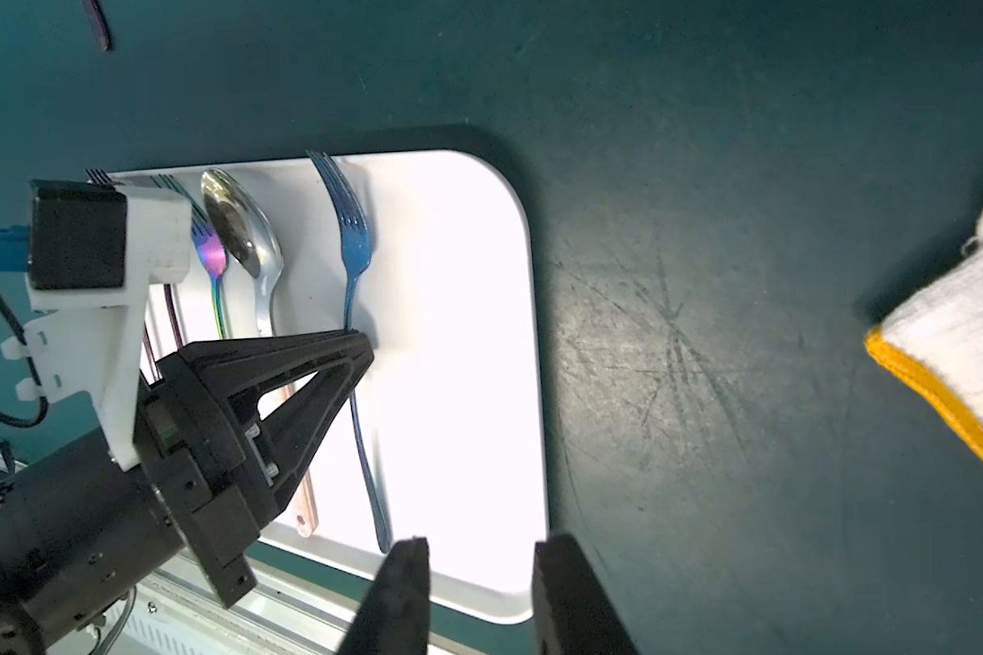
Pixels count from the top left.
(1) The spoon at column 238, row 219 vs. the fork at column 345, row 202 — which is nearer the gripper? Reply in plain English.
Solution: The fork is nearer.
